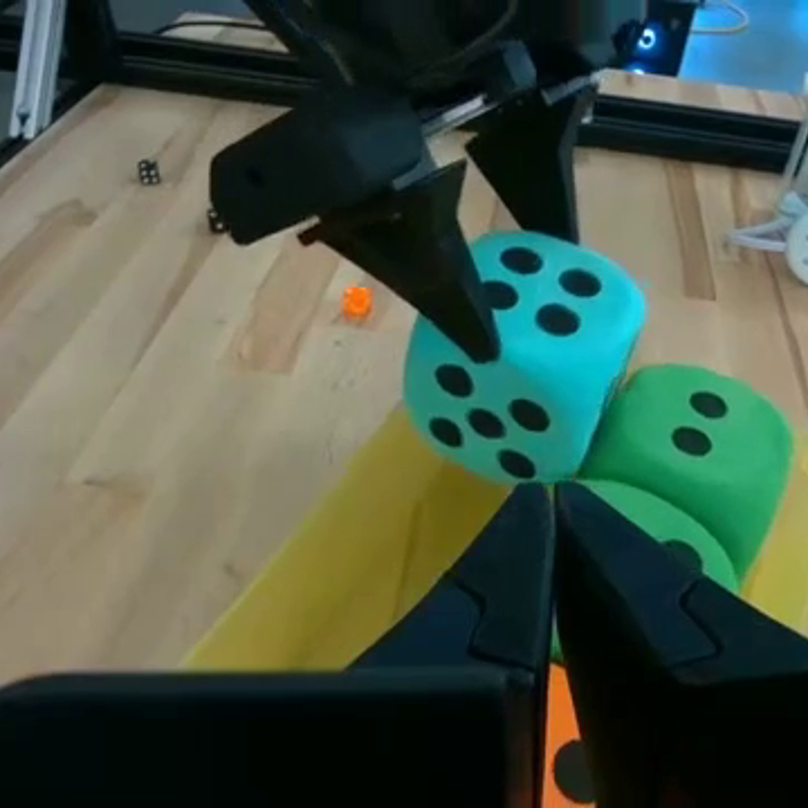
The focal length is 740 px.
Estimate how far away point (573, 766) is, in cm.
27.7
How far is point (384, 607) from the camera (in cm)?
32.8
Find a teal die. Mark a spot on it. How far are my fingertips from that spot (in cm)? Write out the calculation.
Where the fingertips would meet: pixel (566, 530), depth ≈ 10.9 cm
Teal die: pixel (508, 411), depth ≈ 28.5 cm
Forward = object depth - fingertip depth = 28.5 - 10.9 = 17.6 cm
Right of the fingertips ≈ -0.5 cm
Down from the fingertips ≈ -1.6 cm
Straight-line distance = sqrt(forward^2 + right^2 + down^2) = sqrt(17.6^2 + (-0.5)^2 + (-1.6)^2) = 17.7 cm
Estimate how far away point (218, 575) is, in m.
0.333
